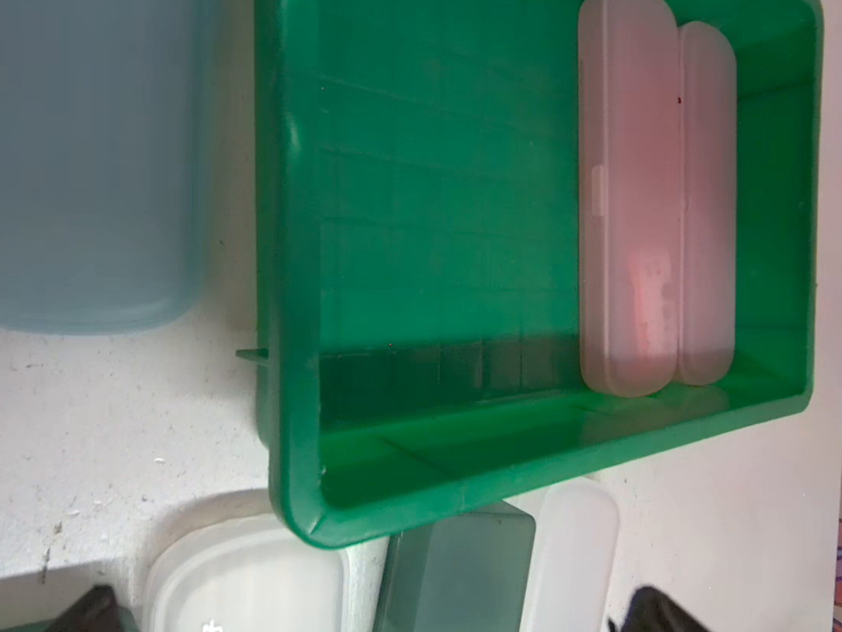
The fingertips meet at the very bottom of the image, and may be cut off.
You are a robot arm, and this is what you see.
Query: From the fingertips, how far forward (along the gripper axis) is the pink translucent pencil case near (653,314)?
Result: 21.2 centimeters from the fingertips.
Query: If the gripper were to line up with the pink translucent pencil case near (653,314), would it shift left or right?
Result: From what I can see, right.
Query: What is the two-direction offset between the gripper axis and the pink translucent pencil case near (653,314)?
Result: Go 16.7 centimeters to the right and 4.5 centimeters down.
